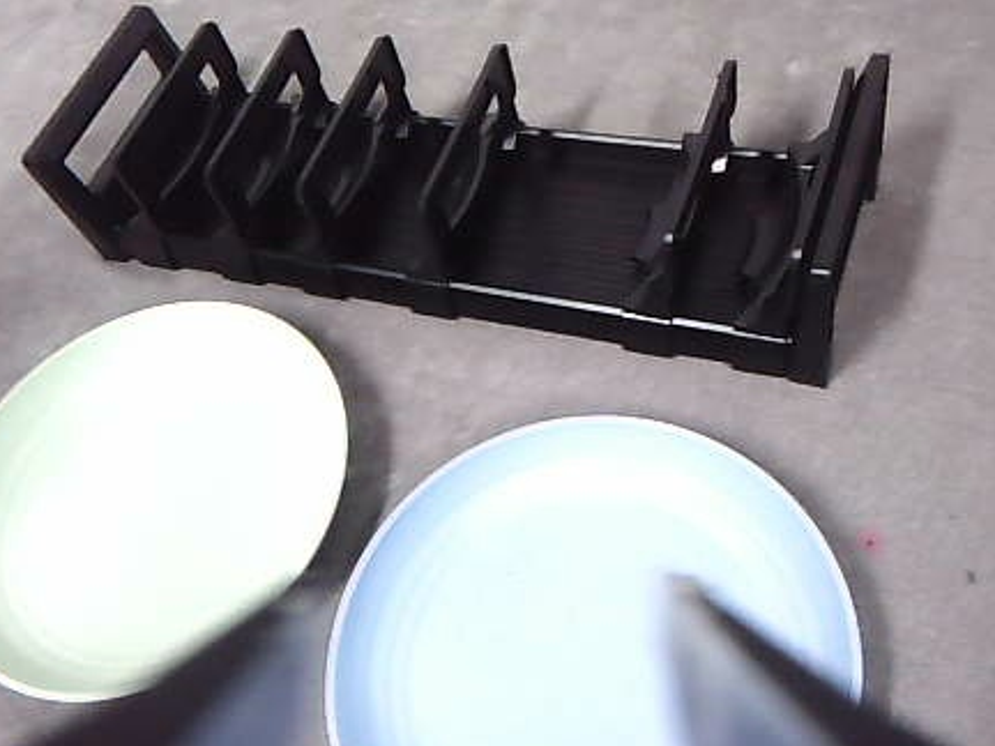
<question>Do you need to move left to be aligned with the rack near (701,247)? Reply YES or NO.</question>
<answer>NO</answer>
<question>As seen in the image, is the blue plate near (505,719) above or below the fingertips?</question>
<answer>below</answer>
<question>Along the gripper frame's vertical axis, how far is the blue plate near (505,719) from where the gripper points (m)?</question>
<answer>0.189 m down</answer>
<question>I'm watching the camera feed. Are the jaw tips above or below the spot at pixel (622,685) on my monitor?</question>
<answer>above</answer>
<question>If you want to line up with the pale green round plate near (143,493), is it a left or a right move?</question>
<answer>left</answer>
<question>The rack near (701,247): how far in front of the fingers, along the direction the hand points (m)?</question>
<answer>roughly 0.364 m</answer>
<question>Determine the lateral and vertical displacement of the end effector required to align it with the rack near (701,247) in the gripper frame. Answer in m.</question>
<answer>0.092 m right; 0.037 m down</answer>
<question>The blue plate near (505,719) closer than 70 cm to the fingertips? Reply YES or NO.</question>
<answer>YES</answer>
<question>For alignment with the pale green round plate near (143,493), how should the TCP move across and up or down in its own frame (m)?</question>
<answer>0.173 m left; 0.150 m down</answer>
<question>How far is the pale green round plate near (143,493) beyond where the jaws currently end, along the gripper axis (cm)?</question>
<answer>roughly 33.3 cm</answer>
